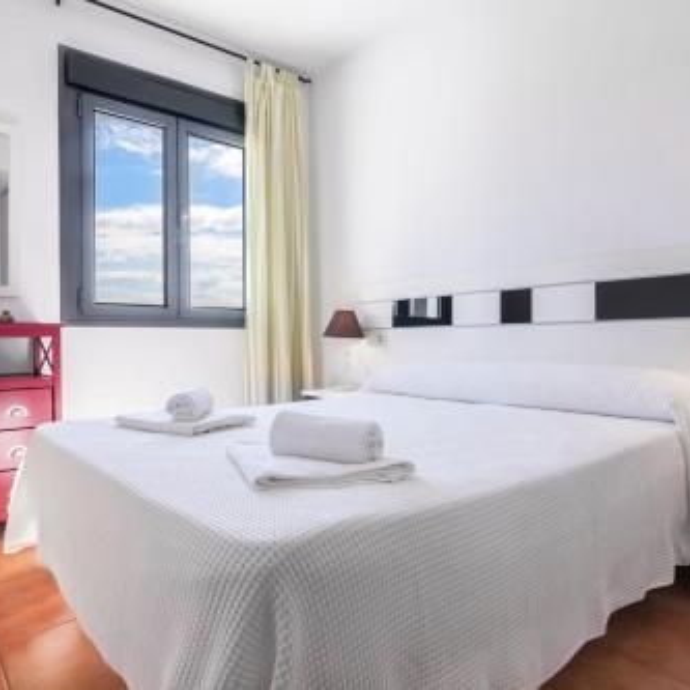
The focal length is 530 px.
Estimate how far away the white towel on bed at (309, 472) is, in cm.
109.3
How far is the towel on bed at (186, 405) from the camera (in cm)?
175.1
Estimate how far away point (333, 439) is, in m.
1.185
